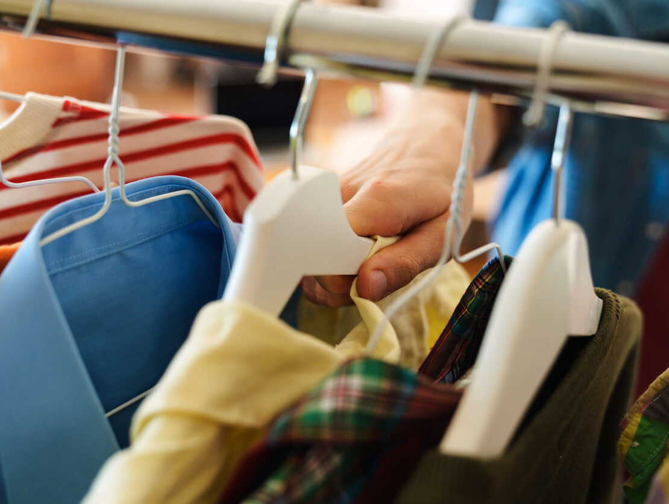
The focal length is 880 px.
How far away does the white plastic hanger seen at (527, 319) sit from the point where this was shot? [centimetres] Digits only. 35.7
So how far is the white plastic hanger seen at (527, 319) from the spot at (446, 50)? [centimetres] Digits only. 11.6
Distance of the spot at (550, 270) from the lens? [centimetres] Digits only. 37.4
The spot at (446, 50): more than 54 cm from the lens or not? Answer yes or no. No.
